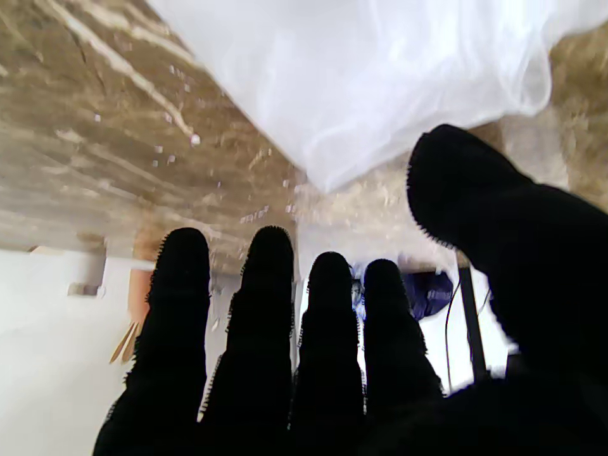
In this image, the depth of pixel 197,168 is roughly 0.234 meters.
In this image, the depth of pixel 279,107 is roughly 0.167 meters.
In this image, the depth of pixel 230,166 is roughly 0.232 meters.
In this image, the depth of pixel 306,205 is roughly 0.309 meters.
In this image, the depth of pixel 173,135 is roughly 0.192 meters.
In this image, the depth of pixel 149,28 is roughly 0.123 meters.
